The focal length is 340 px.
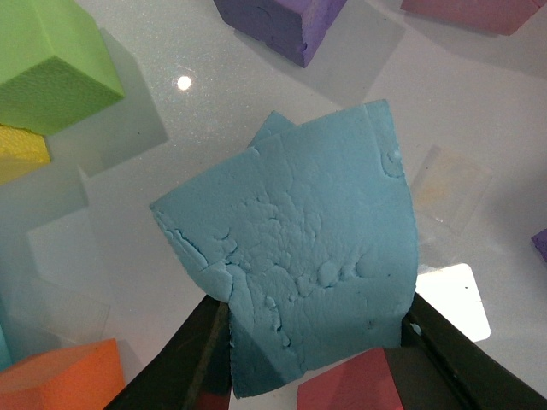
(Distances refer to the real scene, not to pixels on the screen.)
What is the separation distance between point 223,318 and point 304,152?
0.04 meters

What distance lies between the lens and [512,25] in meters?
0.18

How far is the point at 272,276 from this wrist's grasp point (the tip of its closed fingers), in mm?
21

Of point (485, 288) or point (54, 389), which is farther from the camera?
point (485, 288)

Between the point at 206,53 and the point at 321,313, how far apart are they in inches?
7.74

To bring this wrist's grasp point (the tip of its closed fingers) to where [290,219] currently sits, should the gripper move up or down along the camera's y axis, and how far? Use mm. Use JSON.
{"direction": "up", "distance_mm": 19}

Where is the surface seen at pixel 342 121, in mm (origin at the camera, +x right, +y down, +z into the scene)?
(16, -21, 80)

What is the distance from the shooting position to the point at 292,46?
0.19 m

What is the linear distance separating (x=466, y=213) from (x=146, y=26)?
0.771ft

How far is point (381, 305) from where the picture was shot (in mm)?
81

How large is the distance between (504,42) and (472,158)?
0.07 meters

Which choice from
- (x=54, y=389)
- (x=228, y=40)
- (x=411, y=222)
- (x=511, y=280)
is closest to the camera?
(x=411, y=222)

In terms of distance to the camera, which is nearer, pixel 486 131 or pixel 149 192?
pixel 486 131

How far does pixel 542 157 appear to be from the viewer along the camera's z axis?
0.19 meters

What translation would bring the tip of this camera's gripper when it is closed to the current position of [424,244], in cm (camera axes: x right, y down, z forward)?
(7.9, -0.1, 9.7)

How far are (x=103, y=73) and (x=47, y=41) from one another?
45mm

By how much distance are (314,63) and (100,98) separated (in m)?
0.14

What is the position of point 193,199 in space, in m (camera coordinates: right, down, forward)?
(-0.020, -0.003, 0.084)

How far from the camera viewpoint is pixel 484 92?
0.20 m

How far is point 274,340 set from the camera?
0.08 meters

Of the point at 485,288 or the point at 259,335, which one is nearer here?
the point at 259,335

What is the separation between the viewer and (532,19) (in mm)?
195

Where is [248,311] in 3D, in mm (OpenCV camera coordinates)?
(-6, 25, 84)

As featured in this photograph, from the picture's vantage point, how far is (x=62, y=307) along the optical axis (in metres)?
0.23

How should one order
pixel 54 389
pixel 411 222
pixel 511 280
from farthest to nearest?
pixel 511 280 → pixel 54 389 → pixel 411 222

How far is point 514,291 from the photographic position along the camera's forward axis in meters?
0.19

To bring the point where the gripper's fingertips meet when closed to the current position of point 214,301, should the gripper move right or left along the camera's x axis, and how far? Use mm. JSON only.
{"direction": "left", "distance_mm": 23}
